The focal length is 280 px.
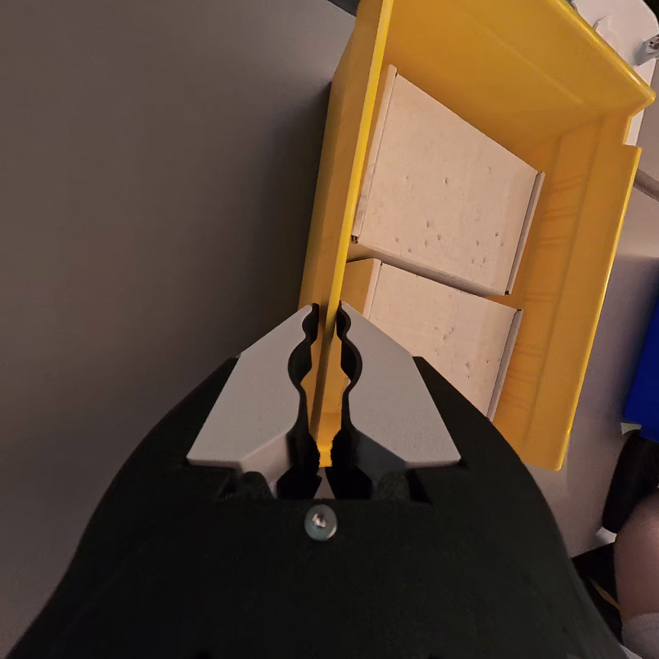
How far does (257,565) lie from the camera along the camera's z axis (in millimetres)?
45

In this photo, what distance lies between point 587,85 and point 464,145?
84 mm

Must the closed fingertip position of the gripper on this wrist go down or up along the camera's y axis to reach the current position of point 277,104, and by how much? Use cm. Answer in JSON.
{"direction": "up", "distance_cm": 14.5}

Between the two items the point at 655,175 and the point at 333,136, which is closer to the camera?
the point at 333,136

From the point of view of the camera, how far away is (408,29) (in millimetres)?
162

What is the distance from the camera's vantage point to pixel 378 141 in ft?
0.542

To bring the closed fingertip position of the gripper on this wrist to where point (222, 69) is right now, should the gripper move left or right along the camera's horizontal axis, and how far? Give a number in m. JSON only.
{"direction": "left", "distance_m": 0.069}

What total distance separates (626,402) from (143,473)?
2.202ft

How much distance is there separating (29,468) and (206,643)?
0.220m

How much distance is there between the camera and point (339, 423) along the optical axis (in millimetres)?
194

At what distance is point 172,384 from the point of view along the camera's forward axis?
196 mm

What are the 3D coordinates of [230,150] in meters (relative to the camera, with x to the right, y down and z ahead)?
(-0.068, -0.122, 0.189)

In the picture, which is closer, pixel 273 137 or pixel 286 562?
pixel 286 562

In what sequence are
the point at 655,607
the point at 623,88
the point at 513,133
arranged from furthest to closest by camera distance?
the point at 655,607 → the point at 513,133 → the point at 623,88

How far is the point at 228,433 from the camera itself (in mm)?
70

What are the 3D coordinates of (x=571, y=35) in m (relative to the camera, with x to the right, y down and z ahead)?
(0.135, -0.165, 0.155)

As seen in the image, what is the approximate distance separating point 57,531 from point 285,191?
279 millimetres

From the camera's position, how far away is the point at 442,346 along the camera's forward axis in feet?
0.688

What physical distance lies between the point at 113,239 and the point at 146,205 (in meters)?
0.029

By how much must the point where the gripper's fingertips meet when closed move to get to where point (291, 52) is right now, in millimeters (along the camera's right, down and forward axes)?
(-26, -180, 41)

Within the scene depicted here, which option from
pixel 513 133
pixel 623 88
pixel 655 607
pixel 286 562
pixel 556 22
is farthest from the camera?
pixel 655 607

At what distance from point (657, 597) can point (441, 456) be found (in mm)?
635

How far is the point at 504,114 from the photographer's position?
209 millimetres

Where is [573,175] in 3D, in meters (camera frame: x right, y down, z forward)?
(0.195, -0.123, 0.221)

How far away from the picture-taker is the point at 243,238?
0.200 meters

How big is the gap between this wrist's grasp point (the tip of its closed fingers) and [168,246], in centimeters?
11.8

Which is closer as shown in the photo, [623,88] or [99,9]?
[99,9]
